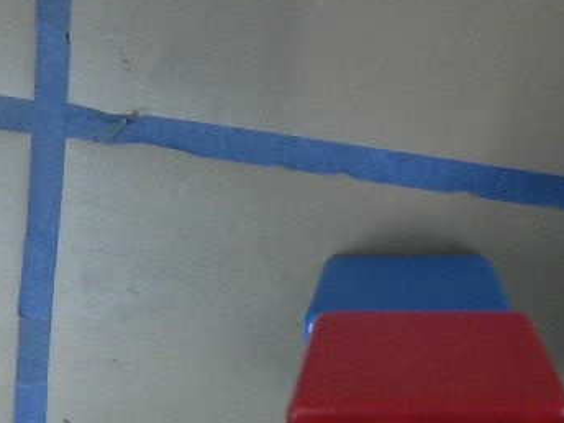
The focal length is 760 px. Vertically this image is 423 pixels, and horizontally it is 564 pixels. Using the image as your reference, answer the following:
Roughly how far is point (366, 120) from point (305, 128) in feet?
0.058

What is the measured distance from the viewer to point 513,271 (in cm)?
21.8

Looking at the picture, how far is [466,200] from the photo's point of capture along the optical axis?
21.6 centimetres

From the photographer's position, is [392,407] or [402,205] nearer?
[392,407]

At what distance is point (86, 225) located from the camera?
0.773 feet

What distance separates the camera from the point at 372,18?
0.687ft

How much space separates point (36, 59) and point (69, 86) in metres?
0.012

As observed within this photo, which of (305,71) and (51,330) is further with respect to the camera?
(51,330)

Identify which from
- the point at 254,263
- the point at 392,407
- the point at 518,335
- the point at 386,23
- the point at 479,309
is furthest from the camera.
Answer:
the point at 254,263

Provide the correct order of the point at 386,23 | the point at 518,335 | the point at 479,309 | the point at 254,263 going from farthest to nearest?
the point at 254,263
the point at 386,23
the point at 479,309
the point at 518,335

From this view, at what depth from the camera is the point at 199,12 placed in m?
0.216

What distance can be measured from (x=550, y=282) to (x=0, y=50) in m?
0.173

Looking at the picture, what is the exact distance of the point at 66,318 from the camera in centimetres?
24.3

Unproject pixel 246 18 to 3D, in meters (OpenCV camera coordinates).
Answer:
(-0.010, -0.054, 0.215)

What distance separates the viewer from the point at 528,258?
0.710 feet

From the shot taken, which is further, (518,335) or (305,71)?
(305,71)

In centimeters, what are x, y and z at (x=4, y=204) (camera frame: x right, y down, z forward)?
(-8.2, -0.2, 23.8)

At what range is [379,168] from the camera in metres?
0.218

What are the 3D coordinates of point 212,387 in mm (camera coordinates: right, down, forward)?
(-21, 55, 241)

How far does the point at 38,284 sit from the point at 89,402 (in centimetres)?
4.1

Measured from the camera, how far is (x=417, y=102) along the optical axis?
0.696 ft

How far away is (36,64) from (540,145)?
146 mm

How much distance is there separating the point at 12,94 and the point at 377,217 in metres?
0.112
